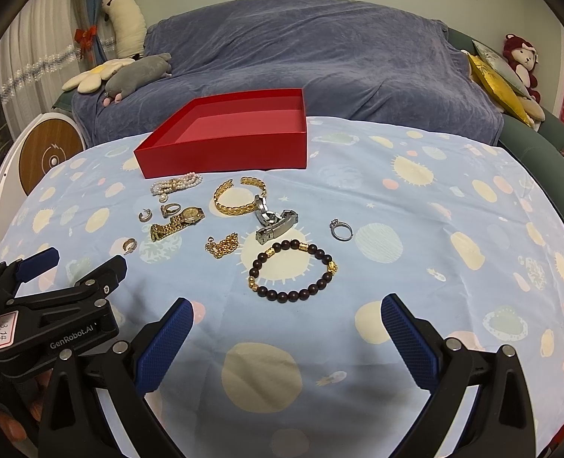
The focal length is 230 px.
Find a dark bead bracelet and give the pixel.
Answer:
(292,269)

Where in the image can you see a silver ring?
[341, 230]

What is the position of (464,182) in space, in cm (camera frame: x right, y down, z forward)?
(27.5, -7.0, 26.3)

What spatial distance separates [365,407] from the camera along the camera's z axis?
10.7cm

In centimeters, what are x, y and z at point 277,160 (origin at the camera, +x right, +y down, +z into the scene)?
(-0.6, -8.5, 27.5)

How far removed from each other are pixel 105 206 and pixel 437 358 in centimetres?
37.9

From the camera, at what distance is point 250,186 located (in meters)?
0.268

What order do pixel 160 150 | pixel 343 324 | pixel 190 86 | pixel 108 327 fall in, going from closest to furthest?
pixel 108 327
pixel 343 324
pixel 160 150
pixel 190 86

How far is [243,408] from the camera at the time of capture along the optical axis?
0.112 meters

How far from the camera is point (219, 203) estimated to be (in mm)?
237

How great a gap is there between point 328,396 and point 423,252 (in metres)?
0.153

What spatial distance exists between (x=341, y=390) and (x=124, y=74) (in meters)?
1.452

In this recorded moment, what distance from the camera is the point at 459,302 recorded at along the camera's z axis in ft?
0.481

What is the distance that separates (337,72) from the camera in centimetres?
76.7

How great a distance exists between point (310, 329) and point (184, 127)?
17.04 inches

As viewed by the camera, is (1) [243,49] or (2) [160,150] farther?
(1) [243,49]

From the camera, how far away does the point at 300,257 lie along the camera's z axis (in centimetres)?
19.6

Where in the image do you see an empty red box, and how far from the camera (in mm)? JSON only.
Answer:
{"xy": [225, 155], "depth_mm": 272}

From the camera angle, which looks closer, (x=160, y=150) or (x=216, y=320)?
(x=216, y=320)

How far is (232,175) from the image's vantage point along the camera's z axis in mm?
284
